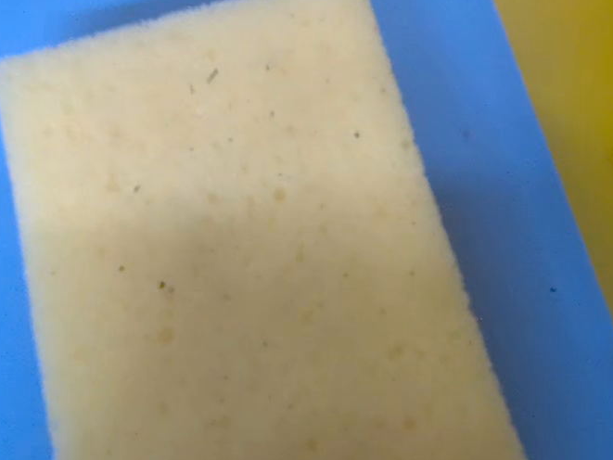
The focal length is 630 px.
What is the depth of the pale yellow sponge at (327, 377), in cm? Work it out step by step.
Actual size ≈ 6.7 cm
Edge pixels: (55, 449), (481, 337)
Size in the image = √((481 − 55)² + (449 − 337)²) = 440 px
Distance = focal length × actual size / size in the image = 630 × 6.7 / 440 = 9.6 cm
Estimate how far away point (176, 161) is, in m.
0.107
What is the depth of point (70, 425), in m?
0.095
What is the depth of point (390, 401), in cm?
9.7
